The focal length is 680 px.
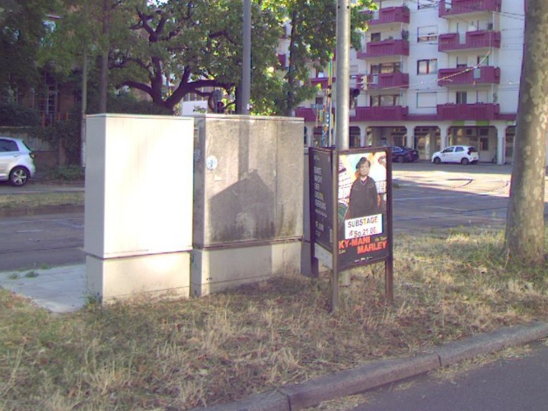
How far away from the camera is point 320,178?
6.07 meters

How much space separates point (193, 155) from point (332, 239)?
1.44m

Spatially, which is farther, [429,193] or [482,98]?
[482,98]

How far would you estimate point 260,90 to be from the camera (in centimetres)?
3263

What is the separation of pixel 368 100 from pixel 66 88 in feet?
89.3

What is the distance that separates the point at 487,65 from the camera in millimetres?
53858

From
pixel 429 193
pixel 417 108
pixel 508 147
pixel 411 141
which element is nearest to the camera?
pixel 508 147

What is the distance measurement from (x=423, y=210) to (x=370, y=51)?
163 ft

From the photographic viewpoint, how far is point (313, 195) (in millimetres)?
5744

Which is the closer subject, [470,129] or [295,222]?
[295,222]

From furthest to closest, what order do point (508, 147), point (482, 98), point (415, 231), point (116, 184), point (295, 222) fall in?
point (482, 98) > point (415, 231) > point (508, 147) > point (295, 222) > point (116, 184)

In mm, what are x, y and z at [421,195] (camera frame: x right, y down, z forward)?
(3871, -280, 18330)

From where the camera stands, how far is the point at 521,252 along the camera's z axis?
7156mm

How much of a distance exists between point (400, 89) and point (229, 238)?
186 feet

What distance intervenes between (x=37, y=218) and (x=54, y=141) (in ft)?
54.7

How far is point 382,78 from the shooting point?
59933 millimetres

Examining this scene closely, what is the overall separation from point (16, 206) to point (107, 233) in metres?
8.67

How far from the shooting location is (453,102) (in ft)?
184

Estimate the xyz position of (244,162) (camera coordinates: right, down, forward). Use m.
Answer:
(-0.26, -0.37, 6.02)

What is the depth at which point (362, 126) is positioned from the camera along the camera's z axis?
6413 centimetres

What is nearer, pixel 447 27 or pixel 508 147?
pixel 508 147

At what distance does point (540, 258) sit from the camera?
714 cm

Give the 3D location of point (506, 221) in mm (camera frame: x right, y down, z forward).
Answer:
(2401, 147, 7273)
